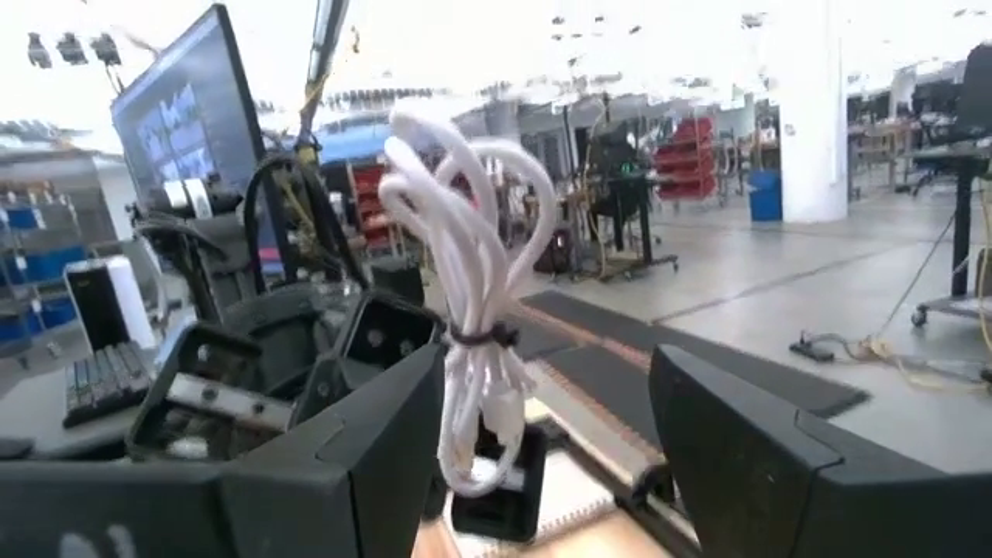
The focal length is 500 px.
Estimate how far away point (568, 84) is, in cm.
549.2
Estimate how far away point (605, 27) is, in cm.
552.2
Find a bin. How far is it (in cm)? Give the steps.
Pixel: (766, 179)
Edges: (765, 171), (765, 220)
Size in pixels = 220 - 171 = 49 px
Actual size ≈ 54.7 cm
Depth = focal length · actual size / size in pixels = 500 · 54.7 / 49 = 558.2 cm
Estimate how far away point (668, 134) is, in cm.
546.5
